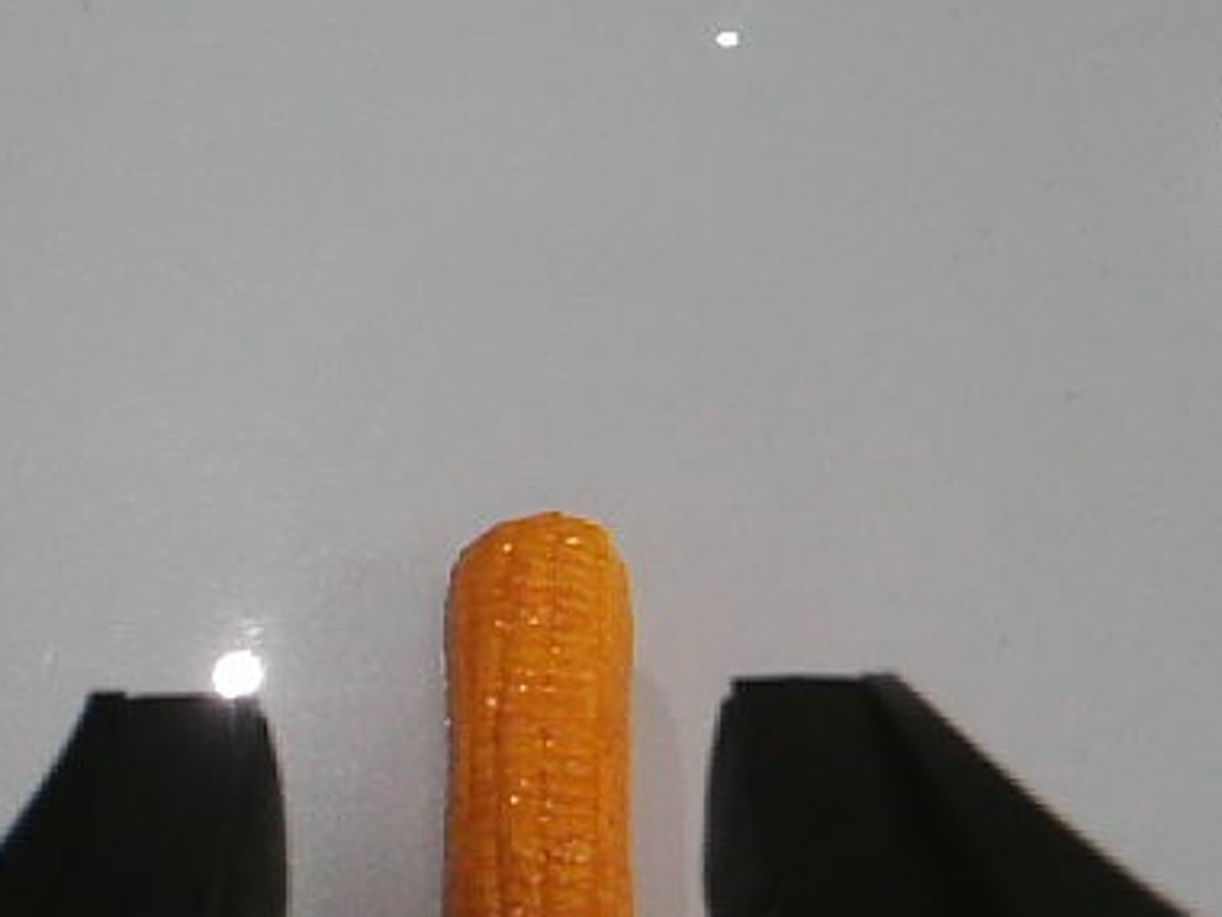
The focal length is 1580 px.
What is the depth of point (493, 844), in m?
0.32
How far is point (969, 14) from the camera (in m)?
0.56
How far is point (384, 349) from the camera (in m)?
0.47
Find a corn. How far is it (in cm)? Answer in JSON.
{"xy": [538, 908], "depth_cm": 30.6}
